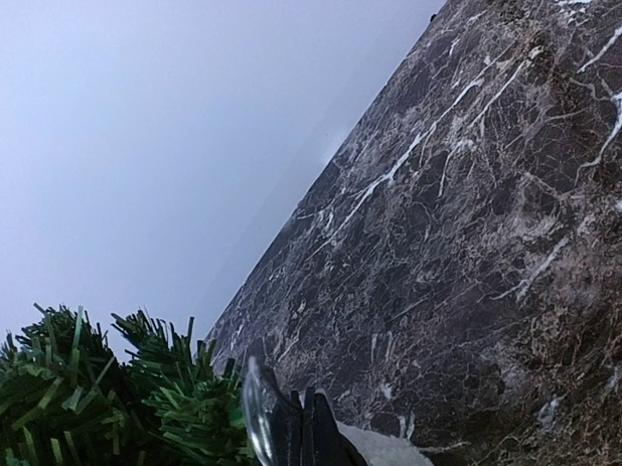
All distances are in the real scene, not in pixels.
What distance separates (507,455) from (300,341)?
0.242 m

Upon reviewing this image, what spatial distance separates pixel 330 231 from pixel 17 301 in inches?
25.90

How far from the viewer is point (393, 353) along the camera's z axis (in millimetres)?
243

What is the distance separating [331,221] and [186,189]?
0.237 m

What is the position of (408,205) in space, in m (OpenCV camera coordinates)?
(0.087, -0.024, 0.301)

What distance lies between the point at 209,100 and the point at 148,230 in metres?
0.232

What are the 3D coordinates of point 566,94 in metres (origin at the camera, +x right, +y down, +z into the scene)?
(0.188, -0.101, 0.191)

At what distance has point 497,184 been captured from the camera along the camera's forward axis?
8.83 inches

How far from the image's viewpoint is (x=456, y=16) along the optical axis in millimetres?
350

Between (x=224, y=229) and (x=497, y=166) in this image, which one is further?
(x=224, y=229)

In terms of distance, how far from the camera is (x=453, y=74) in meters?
0.316

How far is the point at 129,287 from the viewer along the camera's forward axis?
22.08 inches

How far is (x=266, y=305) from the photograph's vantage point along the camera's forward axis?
0.452m

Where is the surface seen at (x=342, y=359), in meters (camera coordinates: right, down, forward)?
(0.028, 0.110, 0.285)

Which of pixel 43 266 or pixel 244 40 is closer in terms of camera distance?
pixel 244 40

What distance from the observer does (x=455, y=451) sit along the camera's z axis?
163mm

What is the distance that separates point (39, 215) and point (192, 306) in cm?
32.7

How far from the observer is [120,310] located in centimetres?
58.3

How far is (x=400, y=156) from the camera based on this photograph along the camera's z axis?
13.43 inches

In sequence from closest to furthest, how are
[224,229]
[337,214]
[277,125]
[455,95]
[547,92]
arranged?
1. [547,92]
2. [455,95]
3. [337,214]
4. [277,125]
5. [224,229]

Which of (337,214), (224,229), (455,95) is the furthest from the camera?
(224,229)

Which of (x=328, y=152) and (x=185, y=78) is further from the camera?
(x=328, y=152)

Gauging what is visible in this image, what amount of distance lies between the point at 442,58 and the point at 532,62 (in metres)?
0.134
